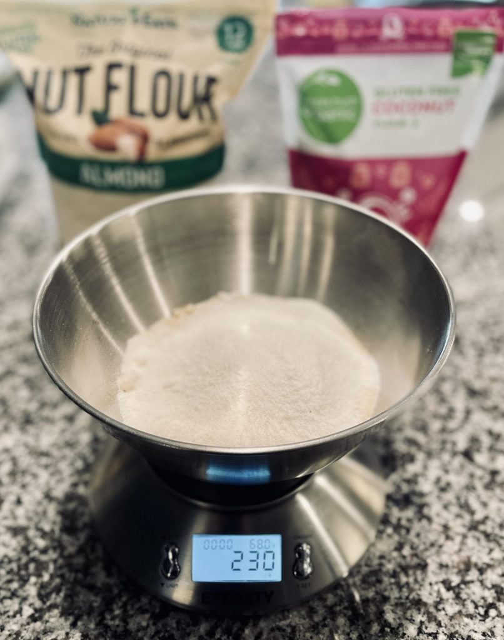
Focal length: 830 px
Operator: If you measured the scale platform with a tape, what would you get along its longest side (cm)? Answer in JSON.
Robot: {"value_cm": 14.4}
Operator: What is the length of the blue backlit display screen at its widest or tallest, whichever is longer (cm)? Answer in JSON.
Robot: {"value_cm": 4.5}
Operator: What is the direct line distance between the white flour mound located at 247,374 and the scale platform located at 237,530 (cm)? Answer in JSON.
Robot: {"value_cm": 8.0}
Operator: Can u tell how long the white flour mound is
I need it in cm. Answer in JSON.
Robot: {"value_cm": 13.9}
